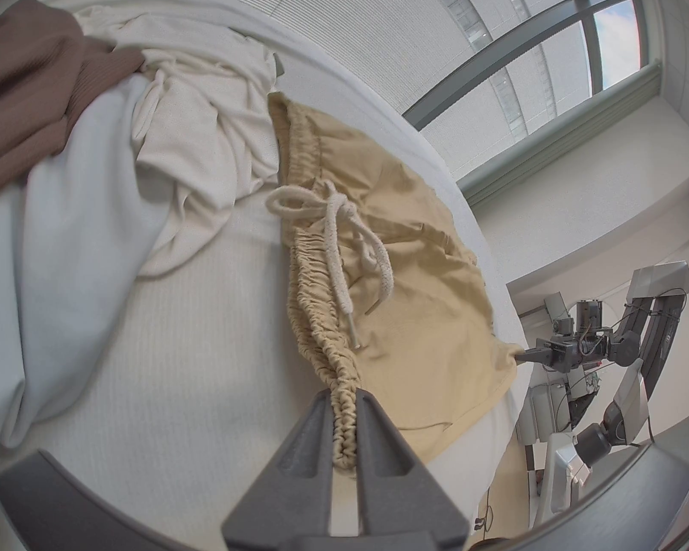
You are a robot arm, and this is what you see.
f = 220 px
The camera sees the spot at pixel x=487, y=209 at a depth of 1725 mm.
The camera sees the spot at pixel x=326, y=168 at a depth of 176 mm.
The camera sees the spot at pixel x=337, y=380 at a depth of 81 mm.
The camera sees the spot at pixel x=496, y=244 at a depth of 1701 mm.
The camera sees the spot at pixel x=300, y=258 at a depth of 118 mm.
The camera sees the spot at pixel x=212, y=147 at a depth of 108 mm.
From the viewpoint of this photo, the spot at pixel x=231, y=326 is 105 mm away.
